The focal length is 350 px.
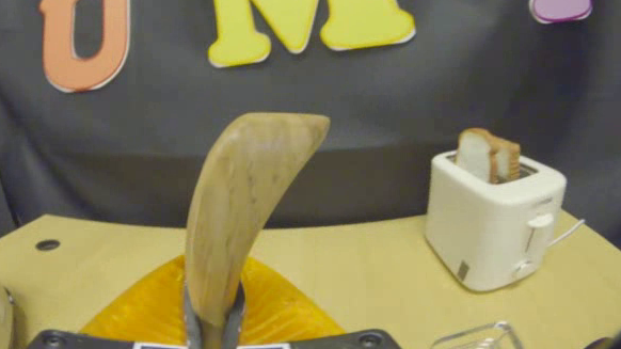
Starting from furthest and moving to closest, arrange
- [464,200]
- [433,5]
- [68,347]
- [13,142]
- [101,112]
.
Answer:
[13,142] → [101,112] → [433,5] → [464,200] → [68,347]

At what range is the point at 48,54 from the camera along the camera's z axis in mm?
632

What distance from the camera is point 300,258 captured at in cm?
55.9

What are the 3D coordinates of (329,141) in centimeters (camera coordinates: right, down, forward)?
(3.3, -6.3, 59.2)

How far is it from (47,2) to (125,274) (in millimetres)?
775

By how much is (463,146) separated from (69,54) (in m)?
0.829

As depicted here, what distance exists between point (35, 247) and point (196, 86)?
51.5cm

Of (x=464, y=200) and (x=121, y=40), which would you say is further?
(x=121, y=40)

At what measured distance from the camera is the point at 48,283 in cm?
44.0

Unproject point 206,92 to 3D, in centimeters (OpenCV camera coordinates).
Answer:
(-18.5, -16.9, 59.8)

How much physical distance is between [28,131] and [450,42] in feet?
3.307

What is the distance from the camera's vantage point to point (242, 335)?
0.286 feet

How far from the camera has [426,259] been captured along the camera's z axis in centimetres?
51.0

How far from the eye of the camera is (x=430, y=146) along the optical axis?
22.51 inches

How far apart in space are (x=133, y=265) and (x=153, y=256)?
4.3 cm

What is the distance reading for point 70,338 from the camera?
2.50 inches

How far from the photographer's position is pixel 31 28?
2.046ft

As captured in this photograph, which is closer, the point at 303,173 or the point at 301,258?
the point at 301,258

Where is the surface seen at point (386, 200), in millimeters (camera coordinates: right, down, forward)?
(142, 54, 634)

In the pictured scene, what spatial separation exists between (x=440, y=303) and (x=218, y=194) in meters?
0.417

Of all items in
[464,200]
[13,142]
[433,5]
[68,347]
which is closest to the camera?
[68,347]

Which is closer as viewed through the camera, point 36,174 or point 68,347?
point 68,347

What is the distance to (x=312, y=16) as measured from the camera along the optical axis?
0.520m
